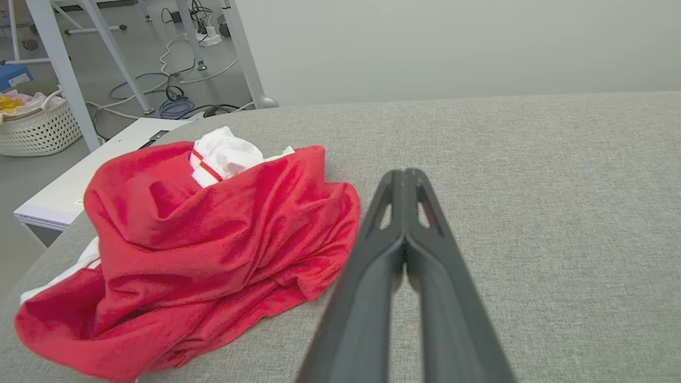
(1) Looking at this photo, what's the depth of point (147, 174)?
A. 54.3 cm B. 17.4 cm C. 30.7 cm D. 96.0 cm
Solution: C
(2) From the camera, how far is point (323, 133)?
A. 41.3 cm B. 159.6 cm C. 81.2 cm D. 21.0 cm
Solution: A
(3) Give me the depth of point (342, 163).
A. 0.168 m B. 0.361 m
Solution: B
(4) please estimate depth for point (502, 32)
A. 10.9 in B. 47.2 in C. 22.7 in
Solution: C
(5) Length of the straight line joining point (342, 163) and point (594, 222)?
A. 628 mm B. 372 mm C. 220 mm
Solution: C
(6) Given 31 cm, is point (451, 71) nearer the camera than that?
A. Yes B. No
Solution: B
